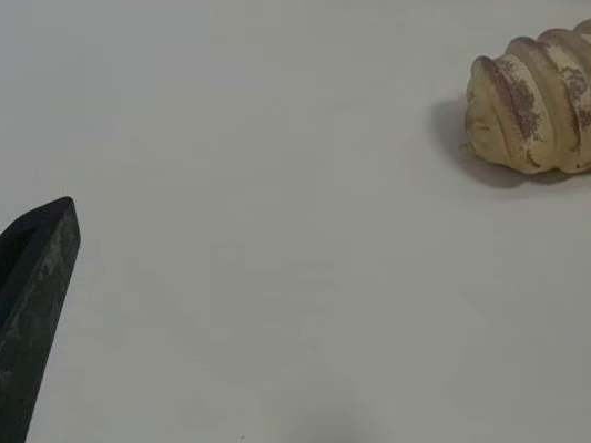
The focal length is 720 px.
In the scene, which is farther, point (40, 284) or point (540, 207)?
point (540, 207)

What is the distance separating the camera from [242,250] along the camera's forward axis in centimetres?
27.4

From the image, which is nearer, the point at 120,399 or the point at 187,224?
the point at 120,399

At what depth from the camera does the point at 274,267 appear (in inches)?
10.50

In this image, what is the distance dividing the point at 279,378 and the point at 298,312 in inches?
1.08

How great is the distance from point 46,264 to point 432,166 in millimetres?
219

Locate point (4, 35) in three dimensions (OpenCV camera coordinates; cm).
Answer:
(-17.3, -11.0, 42.3)

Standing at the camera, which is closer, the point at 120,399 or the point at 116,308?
the point at 120,399

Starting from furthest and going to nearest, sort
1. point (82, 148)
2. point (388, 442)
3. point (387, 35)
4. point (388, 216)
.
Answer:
point (387, 35) → point (82, 148) → point (388, 216) → point (388, 442)

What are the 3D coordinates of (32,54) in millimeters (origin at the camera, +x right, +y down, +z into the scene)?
(-149, -94, 402)

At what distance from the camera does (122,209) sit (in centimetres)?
29.8

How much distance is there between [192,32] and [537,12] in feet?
0.62

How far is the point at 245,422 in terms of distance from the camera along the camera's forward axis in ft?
0.72

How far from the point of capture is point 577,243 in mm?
263

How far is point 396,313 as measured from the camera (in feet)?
0.81

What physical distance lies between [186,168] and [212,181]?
0.01 meters

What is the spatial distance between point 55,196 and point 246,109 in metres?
0.10

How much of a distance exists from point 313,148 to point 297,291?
8.4 cm

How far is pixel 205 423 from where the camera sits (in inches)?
8.66

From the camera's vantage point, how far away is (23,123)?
0.35m

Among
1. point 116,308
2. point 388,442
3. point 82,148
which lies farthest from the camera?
point 82,148

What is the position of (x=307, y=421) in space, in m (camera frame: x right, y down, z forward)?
(0.004, 0.061, 0.218)

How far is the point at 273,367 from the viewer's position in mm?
234
